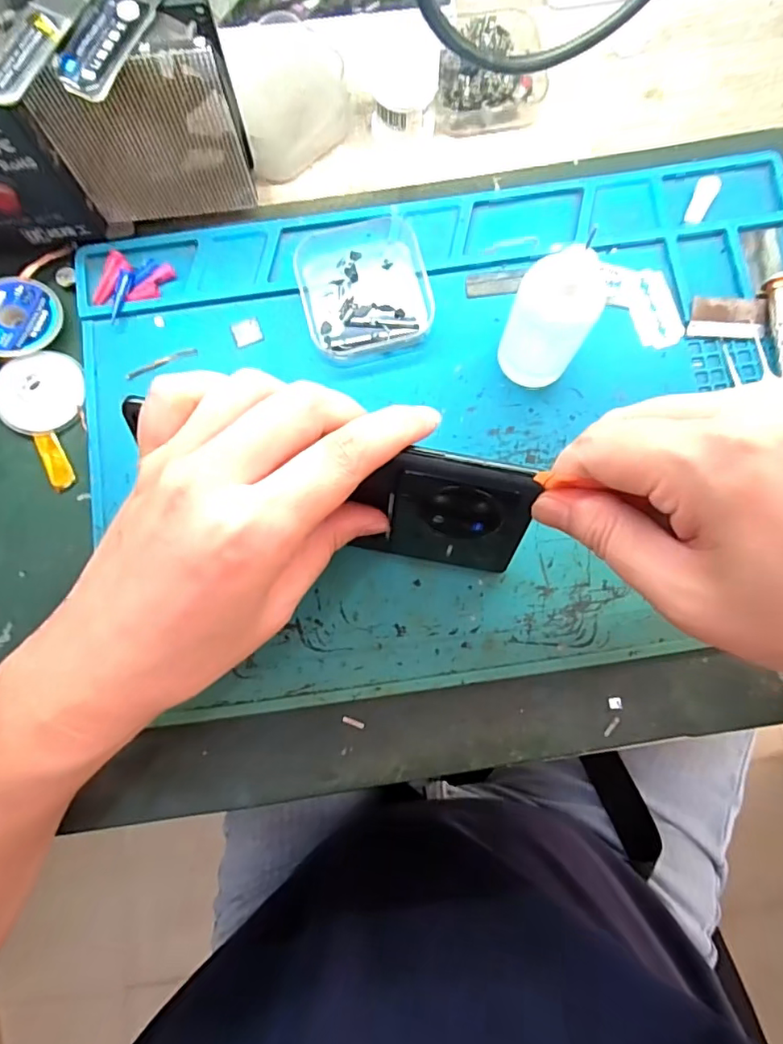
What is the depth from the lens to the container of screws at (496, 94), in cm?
29.5
